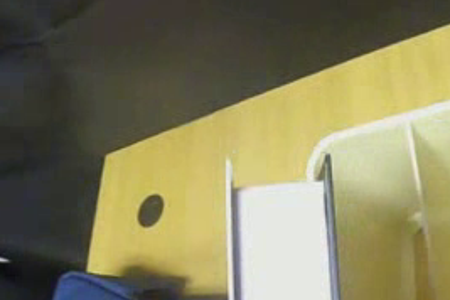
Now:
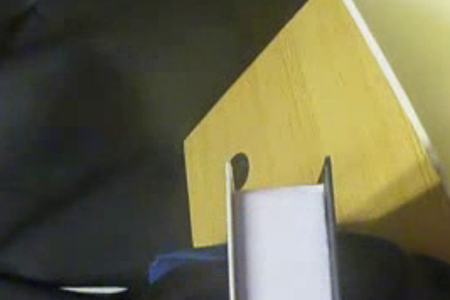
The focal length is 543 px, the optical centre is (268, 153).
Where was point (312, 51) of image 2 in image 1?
[250, 136]
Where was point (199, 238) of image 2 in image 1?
[93, 247]
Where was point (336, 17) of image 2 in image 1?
[280, 114]
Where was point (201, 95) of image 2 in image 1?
[139, 127]
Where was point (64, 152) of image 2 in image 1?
[3, 141]
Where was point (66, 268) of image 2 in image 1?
out of view
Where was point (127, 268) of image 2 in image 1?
[17, 243]
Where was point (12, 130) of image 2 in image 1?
out of view
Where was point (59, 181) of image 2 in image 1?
out of view
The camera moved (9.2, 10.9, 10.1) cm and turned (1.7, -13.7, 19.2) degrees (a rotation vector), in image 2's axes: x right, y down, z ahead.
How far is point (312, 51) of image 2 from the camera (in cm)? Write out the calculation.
Match in image 1: (250, 136)
Lens distortion: too large to triangulate
Estimated depth ≈ 61.3 cm
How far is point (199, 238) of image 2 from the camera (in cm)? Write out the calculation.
Match in image 1: (93, 247)
Lens distortion: too large to triangulate
Estimated depth ≈ 75.8 cm
